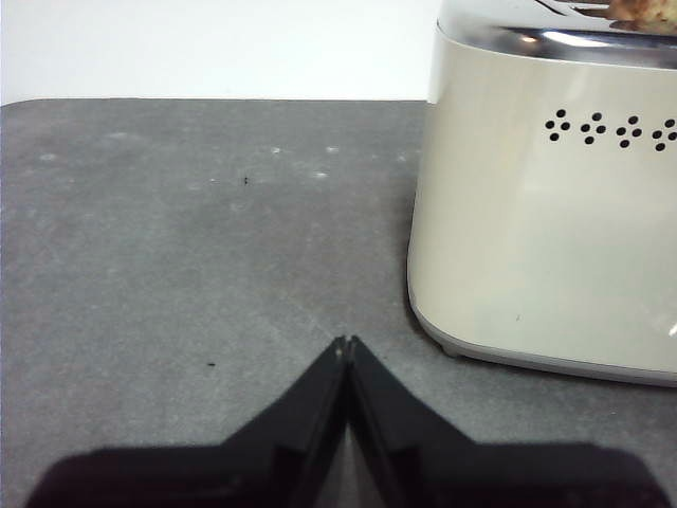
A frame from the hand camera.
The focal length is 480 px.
Depth reading at the toaster @ x=551, y=201? [m] Round it.
0.21
Give the depth of pixel x=388, y=412 relative to the camera. [m] Round it.
0.09
whats closer to the camera pixel x=399, y=421 or pixel x=385, y=326
pixel x=399, y=421
which one closer to camera, pixel x=226, y=289 or pixel x=334, y=51?
pixel x=226, y=289
What's the range from the camera to pixel x=652, y=41? [m] Round it.
0.17
Need depth of pixel x=108, y=330 from the camera. [m] Round it.
0.30
Not the pixel distance, the real one: how far is pixel x=652, y=41 from the toaster @ x=551, y=201? [m] Round it.
0.07
Please estimate how far pixel x=334, y=51 lies from pixel x=108, y=330. [m] Round it.
0.53
